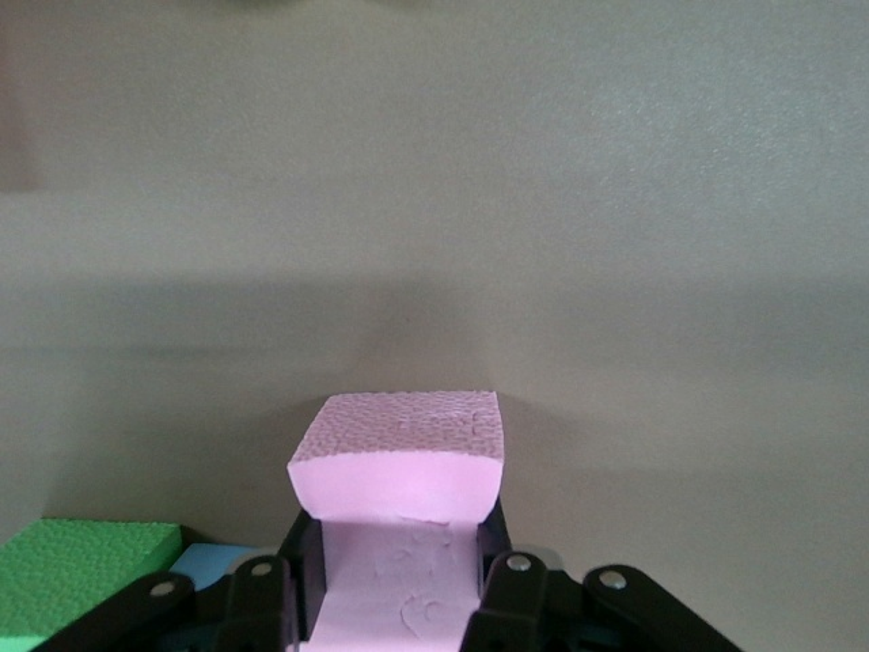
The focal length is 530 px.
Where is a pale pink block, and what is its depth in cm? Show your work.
Position in the image: (417, 455)
Opposite edges: (293, 457), (503, 457)
Size in pixels = 503 - 293 = 210 px
Real size ≈ 5.4 cm
Depth = focal length * real size / size in pixels = 530 * 5.4 / 210 = 13.6 cm
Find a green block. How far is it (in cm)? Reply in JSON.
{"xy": [61, 564], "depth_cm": 18.4}
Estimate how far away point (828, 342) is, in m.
0.178
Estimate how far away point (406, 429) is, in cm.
14.8
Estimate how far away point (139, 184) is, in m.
0.182
